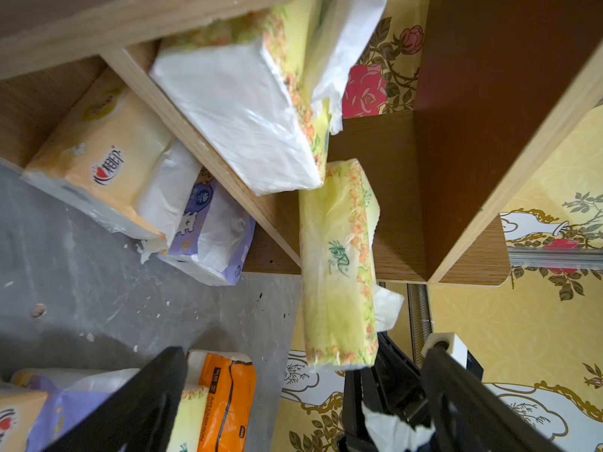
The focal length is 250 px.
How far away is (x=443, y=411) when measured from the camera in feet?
0.280

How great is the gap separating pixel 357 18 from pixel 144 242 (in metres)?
0.265

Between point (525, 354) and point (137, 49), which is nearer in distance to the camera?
point (137, 49)

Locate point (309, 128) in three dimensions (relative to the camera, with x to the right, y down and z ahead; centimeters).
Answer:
(0.4, -4.3, 11.8)

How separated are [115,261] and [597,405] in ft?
3.343

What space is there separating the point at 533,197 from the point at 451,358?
0.878m

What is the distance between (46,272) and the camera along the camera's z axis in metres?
0.202

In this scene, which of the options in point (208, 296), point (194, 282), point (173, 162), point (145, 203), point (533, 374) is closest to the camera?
point (145, 203)

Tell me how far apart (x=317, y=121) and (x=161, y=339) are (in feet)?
1.029

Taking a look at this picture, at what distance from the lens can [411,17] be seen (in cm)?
49.4

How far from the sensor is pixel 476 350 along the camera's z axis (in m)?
0.725

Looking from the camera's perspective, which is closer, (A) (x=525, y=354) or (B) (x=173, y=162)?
(B) (x=173, y=162)

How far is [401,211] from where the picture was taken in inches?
13.71

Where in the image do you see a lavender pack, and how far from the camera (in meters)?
[210,231], 0.260 meters

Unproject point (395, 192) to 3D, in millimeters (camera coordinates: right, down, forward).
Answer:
(134, -46, 362)

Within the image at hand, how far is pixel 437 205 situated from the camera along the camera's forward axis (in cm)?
26.0

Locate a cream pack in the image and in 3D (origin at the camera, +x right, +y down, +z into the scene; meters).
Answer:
(104, 172), at (-0.140, -0.036, 0.177)

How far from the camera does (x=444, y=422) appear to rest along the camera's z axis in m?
0.084

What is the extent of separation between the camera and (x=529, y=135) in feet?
0.324
